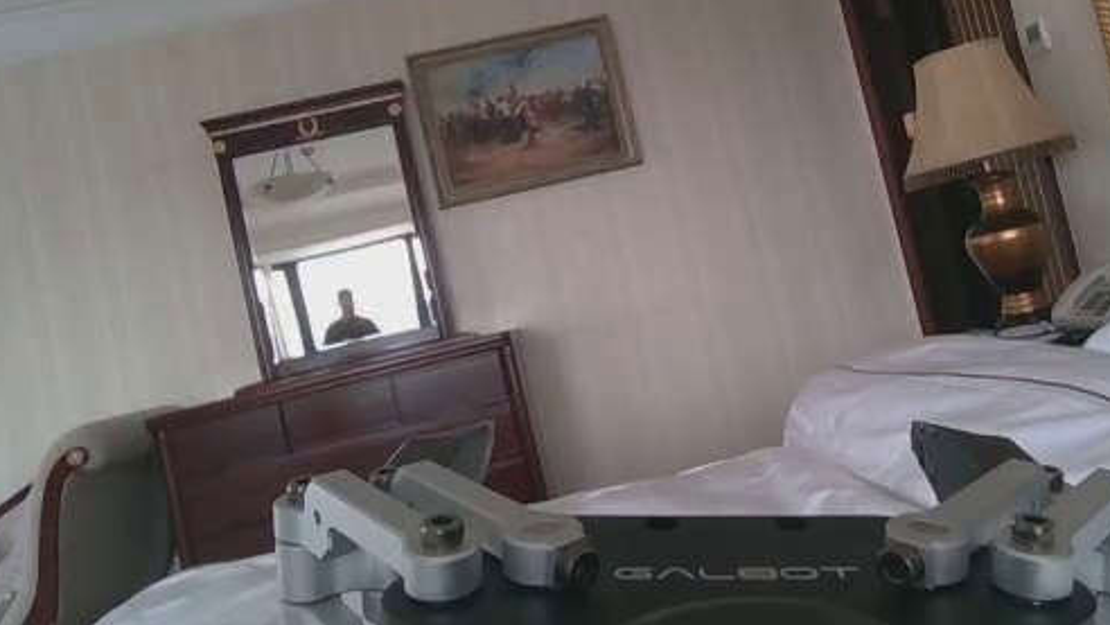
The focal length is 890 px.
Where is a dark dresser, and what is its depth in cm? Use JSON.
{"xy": [233, 450], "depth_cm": 277.2}
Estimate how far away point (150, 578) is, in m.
2.926
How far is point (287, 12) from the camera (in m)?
3.380
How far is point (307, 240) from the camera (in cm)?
327.8
